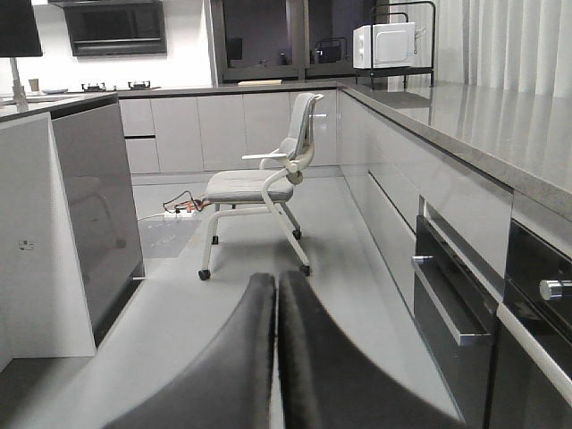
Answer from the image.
Compute the depth of pixel column 69, row 218 in camera coordinates. [feet] Just the number. -> 4.9
which one closer to camera, pixel column 475, row 196 or pixel column 46, row 340? -> pixel column 475, row 196
Check if pixel column 189, row 275 is closer to camera than pixel column 84, row 360. -> no
Am I right that pixel column 470, row 390 is closer to the camera than pixel column 436, row 376, or not? -> yes
Calculate the distance from pixel column 69, row 218 to pixel column 436, row 376. [feet] Just the number. -> 4.1
